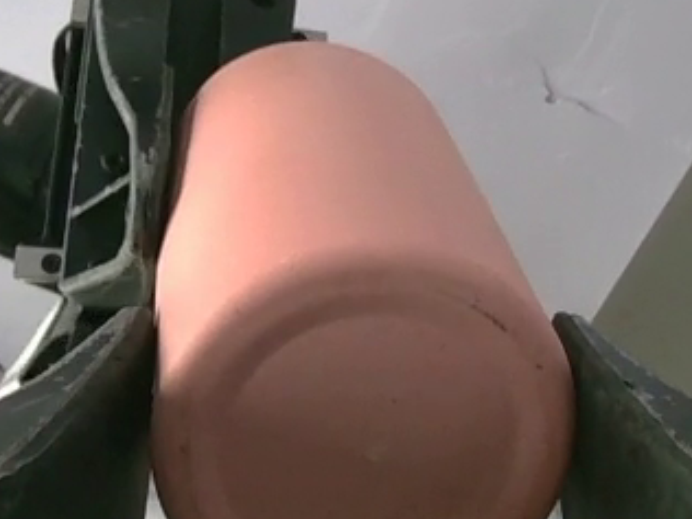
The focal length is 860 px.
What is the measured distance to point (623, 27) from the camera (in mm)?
736

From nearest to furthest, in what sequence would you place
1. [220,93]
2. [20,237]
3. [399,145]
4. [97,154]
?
1. [399,145]
2. [220,93]
3. [97,154]
4. [20,237]

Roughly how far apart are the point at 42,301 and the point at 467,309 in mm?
743

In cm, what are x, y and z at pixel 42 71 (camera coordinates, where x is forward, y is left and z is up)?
(72.8, 25.5, 15.9)

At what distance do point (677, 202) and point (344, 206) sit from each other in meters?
0.641

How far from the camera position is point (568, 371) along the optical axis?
0.123 meters

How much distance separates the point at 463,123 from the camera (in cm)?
76.3

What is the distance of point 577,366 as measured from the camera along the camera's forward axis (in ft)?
0.406

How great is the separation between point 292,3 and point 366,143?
0.123 meters

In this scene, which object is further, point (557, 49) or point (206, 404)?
point (557, 49)

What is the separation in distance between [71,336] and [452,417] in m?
0.273

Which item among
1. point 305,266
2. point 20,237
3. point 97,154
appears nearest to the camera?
point 305,266

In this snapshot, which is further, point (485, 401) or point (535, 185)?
point (535, 185)

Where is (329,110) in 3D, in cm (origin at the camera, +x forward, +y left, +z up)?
(16.5, 0.3, 2.9)

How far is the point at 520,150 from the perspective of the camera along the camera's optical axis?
77.5 cm

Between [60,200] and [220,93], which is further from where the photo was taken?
[60,200]

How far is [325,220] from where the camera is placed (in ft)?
0.400

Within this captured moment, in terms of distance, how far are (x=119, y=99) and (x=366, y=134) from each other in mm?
92

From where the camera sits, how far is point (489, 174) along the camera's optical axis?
0.782m

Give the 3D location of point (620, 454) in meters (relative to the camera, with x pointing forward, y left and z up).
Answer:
(0.103, -0.033, -0.023)

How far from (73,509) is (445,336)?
1.99 inches

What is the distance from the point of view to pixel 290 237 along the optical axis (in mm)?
119

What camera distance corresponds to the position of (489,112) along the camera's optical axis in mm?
760
